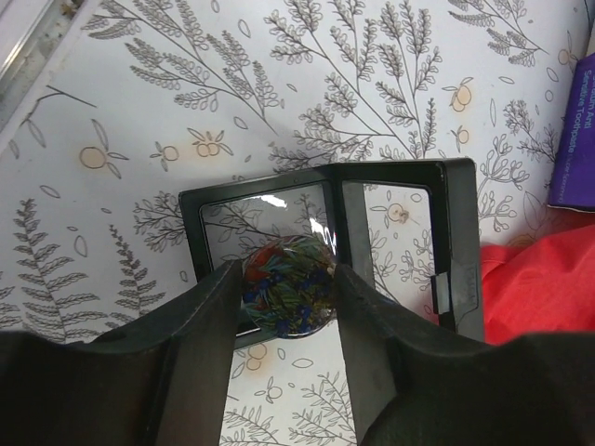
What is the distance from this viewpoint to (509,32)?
187 millimetres

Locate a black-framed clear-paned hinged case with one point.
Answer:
[390,232]

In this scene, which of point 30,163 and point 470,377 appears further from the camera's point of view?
point 30,163

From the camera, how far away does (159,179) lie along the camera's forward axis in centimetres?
14.1

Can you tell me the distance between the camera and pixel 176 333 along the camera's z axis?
0.077 meters

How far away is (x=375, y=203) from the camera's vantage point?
0.175m

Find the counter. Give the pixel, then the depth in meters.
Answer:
(139,121), 0.136 meters

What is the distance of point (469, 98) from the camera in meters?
0.184

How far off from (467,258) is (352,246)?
0.065 m

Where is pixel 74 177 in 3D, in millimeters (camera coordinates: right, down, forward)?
(-79, -18, 132)

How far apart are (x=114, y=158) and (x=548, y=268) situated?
0.215m

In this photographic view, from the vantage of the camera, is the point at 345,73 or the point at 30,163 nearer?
the point at 30,163

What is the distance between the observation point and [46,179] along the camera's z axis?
0.129 m

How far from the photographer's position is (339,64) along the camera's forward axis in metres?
0.159

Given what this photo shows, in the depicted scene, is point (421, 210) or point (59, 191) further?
point (421, 210)

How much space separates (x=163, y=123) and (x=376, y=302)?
0.102 meters

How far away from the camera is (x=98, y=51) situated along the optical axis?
0.128 meters

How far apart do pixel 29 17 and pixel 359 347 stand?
157 millimetres

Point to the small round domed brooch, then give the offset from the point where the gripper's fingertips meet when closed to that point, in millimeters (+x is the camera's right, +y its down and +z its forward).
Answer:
(288, 290), offset (1, 6, -14)

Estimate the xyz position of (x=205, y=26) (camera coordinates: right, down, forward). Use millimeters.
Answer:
(-32, -77, 139)
